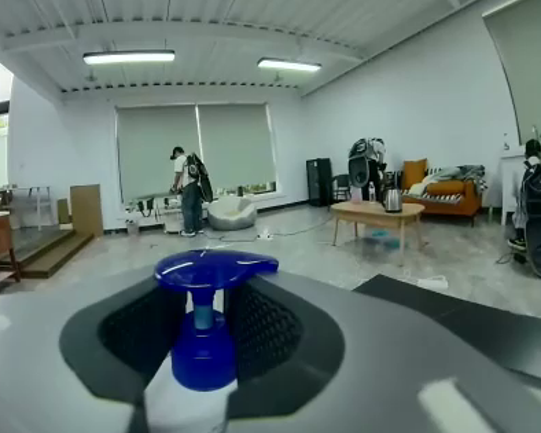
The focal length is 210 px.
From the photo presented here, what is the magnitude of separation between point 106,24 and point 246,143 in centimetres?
369.0

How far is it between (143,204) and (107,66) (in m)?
2.75

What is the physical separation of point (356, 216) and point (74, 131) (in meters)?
4.96

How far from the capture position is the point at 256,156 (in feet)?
15.73

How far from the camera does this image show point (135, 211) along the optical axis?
11.887 ft

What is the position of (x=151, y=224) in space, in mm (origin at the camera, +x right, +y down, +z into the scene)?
(-2320, 257, 3732)

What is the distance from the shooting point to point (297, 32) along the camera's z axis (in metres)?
2.43

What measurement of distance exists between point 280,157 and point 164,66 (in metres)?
3.28

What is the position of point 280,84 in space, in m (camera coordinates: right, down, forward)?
(0.410, -3.150, 4.504)

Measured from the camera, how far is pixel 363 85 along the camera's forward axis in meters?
3.65

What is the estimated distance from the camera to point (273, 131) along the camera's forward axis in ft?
15.65

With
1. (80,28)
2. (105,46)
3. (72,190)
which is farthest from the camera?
(72,190)

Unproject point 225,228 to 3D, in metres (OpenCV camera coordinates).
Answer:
(-0.756, 0.229, 3.599)

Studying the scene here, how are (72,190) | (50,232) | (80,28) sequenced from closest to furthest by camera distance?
(80,28) < (50,232) < (72,190)

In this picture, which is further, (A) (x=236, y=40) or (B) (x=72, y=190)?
(B) (x=72, y=190)

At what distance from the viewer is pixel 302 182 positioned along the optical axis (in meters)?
5.30

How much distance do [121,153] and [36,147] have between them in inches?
74.25

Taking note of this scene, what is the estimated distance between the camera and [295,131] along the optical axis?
5.04 meters

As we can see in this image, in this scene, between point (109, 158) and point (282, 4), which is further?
point (109, 158)

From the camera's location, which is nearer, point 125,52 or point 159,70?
point 125,52

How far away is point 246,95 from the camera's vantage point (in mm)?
4326

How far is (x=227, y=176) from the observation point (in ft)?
14.93

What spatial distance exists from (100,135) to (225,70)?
2918 mm
